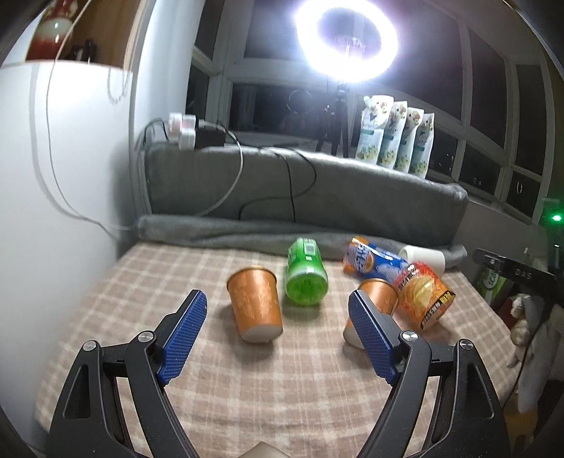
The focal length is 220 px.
How wide must the gripper open to fit around the orange cup at <251, 286> in meters? Round it.
roughly 0.06 m
Compute the depth of the green bottle in camera coordinates. [meters] Round it.
Somewhere near 0.30 m.
